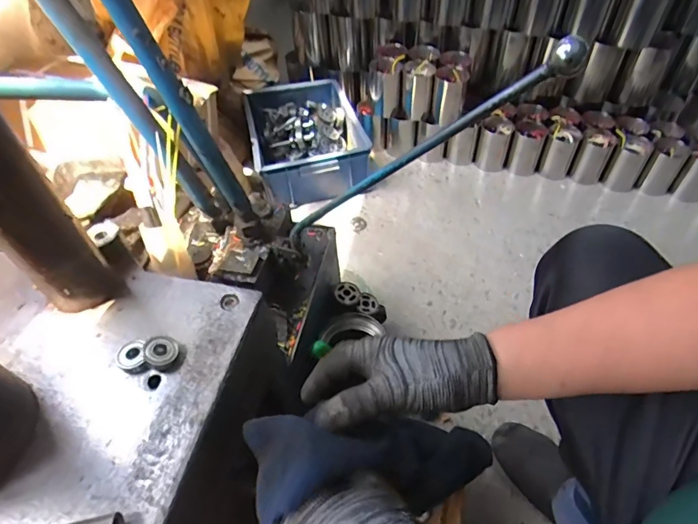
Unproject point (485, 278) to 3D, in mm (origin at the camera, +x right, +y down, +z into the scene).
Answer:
(313, 38, 996)

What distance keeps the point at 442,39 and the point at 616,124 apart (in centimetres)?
53.1

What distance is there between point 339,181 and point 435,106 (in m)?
0.328

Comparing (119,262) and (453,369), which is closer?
(453,369)

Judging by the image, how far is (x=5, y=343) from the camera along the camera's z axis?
45.6 centimetres

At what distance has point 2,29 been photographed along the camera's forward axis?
824 millimetres

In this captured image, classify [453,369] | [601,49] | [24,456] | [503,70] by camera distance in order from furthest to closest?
[503,70]
[601,49]
[24,456]
[453,369]

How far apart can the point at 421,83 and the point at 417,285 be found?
1.804 feet

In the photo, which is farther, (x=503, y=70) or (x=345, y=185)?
(x=503, y=70)

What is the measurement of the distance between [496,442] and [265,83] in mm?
1120

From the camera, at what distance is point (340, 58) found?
1.312 m

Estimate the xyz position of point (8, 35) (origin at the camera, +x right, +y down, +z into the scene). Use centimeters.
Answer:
(-60.2, -40.3, 83.3)

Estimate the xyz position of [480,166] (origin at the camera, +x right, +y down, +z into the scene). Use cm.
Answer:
(37.6, -27.0, 123.5)

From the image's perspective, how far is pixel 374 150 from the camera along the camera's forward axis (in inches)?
51.05

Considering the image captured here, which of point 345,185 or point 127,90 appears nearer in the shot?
point 127,90

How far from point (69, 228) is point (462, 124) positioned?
0.381 meters

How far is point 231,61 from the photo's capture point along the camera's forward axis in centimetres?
112.5

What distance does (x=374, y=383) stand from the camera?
347 mm

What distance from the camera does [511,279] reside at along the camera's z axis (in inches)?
39.23

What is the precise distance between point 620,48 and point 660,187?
37.5 cm

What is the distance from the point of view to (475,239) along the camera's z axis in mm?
1078

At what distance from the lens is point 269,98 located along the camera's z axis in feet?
4.217

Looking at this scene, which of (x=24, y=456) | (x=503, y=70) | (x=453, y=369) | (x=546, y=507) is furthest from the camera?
(x=503, y=70)
